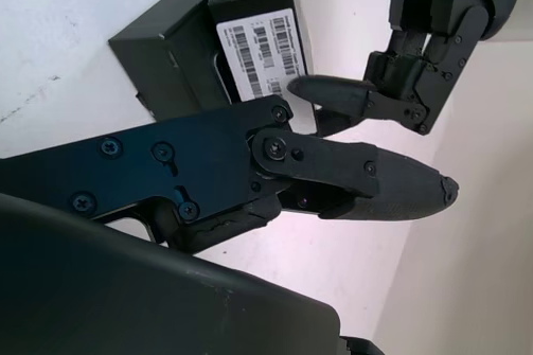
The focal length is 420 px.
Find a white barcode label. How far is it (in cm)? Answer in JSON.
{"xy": [262, 48], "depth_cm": 20.1}
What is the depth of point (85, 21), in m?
0.19
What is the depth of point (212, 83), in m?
0.21
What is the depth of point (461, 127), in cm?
127.2
